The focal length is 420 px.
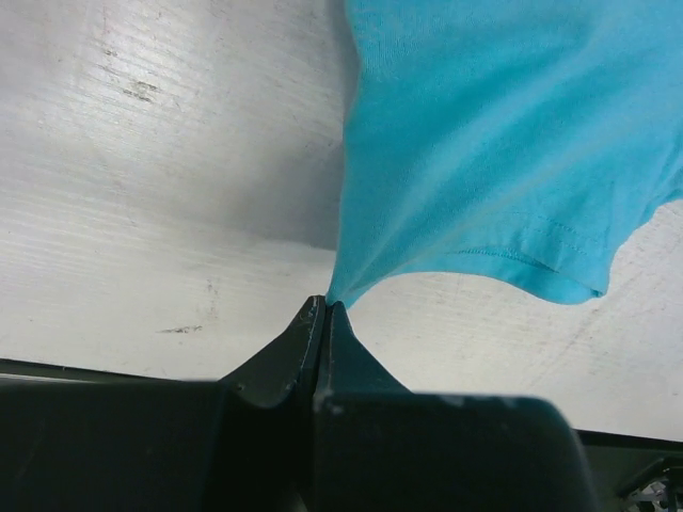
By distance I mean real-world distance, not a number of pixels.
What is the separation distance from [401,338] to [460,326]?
3.3cm

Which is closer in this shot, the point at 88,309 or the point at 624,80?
the point at 624,80

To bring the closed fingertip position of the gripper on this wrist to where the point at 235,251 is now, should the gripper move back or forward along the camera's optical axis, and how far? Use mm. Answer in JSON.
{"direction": "forward", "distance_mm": 22}

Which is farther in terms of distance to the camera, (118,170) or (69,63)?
(118,170)

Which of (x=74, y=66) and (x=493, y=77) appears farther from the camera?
(x=493, y=77)

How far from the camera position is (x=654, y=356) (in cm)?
28.1

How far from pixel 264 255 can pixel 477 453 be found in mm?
152

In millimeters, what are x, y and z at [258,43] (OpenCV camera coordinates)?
(-25, -66, 127)

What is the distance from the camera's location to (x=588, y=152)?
16.8 cm

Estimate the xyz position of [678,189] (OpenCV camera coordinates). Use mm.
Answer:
(153, -32, 187)

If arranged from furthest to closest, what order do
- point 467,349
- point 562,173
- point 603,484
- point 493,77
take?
point 603,484
point 467,349
point 562,173
point 493,77

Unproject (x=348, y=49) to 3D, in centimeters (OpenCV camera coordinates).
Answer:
(0.3, -6.7, 13.2)

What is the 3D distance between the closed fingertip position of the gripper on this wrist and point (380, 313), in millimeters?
65

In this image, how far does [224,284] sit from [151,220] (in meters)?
0.041

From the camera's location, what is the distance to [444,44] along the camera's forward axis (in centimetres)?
13.4

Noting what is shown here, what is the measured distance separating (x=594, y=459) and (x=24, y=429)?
452 millimetres

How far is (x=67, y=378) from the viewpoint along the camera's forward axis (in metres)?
0.200

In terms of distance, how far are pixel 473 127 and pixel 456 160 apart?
1.3 cm

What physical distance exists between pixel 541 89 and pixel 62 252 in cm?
18.7

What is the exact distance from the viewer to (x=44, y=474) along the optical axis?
29 mm

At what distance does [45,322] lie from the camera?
6.99 inches

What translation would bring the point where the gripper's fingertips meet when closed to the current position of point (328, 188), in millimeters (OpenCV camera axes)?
(1, -45, 12)

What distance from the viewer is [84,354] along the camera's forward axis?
0.632ft

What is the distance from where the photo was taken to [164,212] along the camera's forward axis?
0.156 m

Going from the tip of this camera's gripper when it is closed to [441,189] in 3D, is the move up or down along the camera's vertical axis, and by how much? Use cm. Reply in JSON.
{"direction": "up", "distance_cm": 4.5}

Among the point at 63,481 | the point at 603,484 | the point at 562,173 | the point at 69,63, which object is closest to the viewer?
the point at 63,481

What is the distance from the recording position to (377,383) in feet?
0.254
